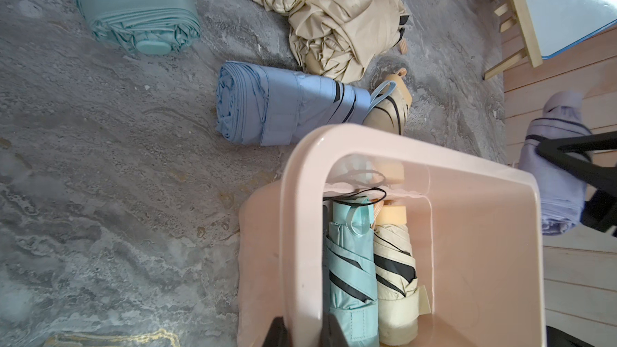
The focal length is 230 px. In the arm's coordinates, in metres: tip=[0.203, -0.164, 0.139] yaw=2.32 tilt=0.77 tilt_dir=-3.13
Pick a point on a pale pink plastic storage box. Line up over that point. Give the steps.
Pale pink plastic storage box: pixel (461, 333)
Where the gripper would land: (224, 264)
Offset right in the picture: about 0.228 m
Offset up in the picture: about -0.079 m
Picture right, in the arm's axes = (cos(yaw), sin(yaw)) = (cos(2.32), sin(2.32)) = (-0.681, 0.732)
Picture up, in the arm's axes = (-sin(yaw), cos(yaw)) = (-0.732, -0.681)
Move = offset right * picture right + offset up * picture up = 0.228 * (-0.681, 0.732) + (-0.079) * (-0.732, -0.681) = (-0.097, 0.221) m
Goal = tip + move = (0.203, -0.164) + (-0.097, 0.221) = (0.106, 0.057) m
Length of the move = sqrt((-0.097)^2 + 0.221^2) = 0.241 m
Lined up already (within 0.02 m)? 0.241 >= 0.02, so no
